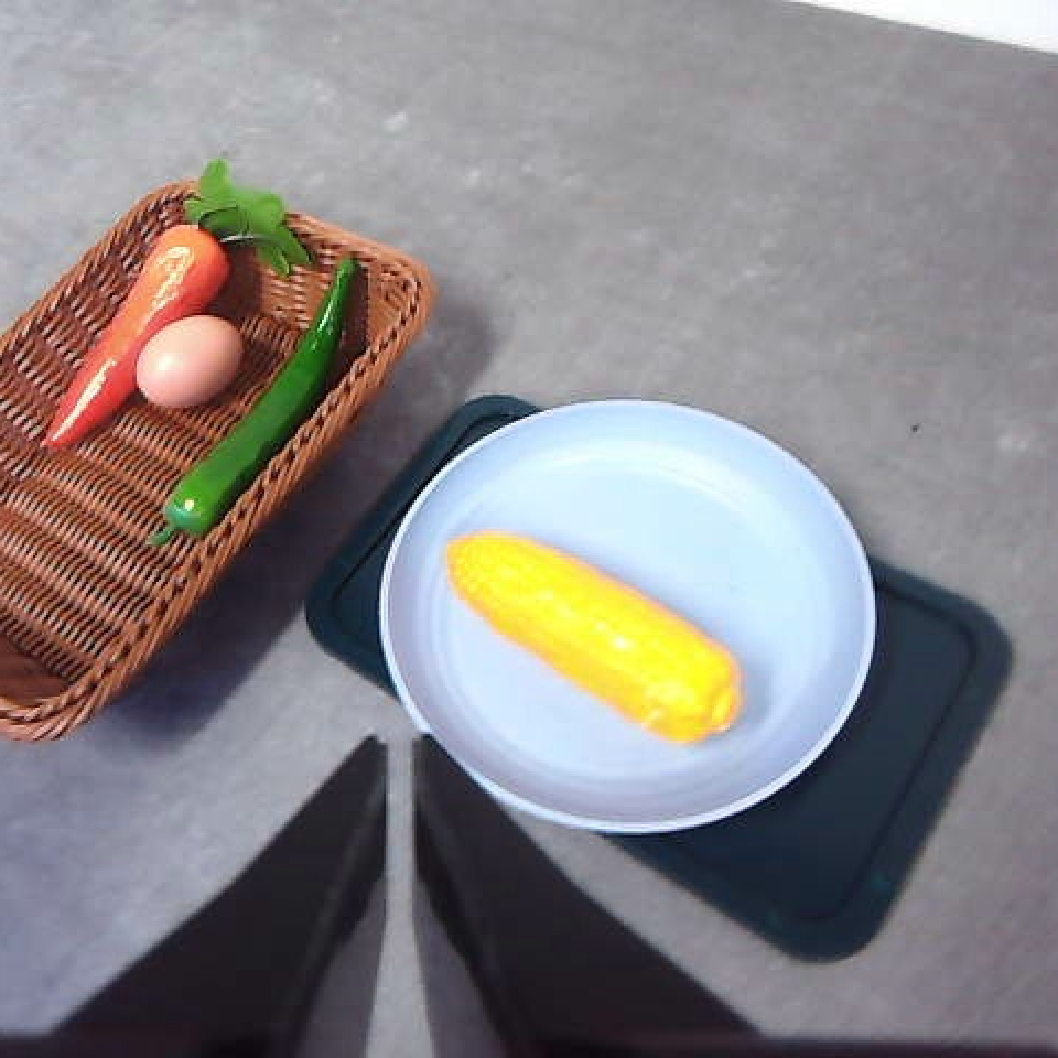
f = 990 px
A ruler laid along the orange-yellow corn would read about 13.6 cm.
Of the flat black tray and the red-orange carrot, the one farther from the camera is the red-orange carrot.
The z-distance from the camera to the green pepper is 48.7 cm.
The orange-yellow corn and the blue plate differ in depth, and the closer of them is the orange-yellow corn.
